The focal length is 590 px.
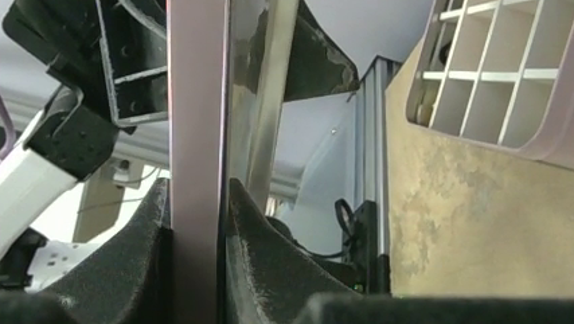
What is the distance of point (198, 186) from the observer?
10.0cm

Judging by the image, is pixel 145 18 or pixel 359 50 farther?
pixel 359 50

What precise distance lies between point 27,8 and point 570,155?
1.068 ft

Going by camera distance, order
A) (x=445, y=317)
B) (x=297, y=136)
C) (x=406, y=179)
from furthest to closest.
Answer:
(x=297, y=136) → (x=406, y=179) → (x=445, y=317)

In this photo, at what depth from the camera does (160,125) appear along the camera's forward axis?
0.92 meters

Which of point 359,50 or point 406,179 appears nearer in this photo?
point 406,179

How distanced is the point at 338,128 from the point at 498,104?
451mm

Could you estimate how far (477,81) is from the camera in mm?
383

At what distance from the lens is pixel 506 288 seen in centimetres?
39.5

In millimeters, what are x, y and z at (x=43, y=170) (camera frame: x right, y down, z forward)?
(-194, 7, 445)

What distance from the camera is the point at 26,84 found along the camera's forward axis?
0.83m

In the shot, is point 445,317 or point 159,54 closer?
point 445,317

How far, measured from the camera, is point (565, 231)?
35.7 centimetres

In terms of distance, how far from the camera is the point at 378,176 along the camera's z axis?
64.3cm

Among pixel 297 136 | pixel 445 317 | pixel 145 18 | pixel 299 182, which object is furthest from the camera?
pixel 299 182

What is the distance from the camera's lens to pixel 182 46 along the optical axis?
0.09 m

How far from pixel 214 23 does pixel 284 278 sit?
0.132 ft

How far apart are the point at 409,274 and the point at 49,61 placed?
1.135 feet

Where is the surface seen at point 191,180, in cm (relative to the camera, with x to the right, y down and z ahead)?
(-1.7, 0.3, 10.0)

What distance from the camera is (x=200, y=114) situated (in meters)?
0.10

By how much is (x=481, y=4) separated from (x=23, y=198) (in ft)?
1.25

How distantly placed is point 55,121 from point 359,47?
1.352 ft

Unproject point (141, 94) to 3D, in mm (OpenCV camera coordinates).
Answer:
(-77, -35, 299)
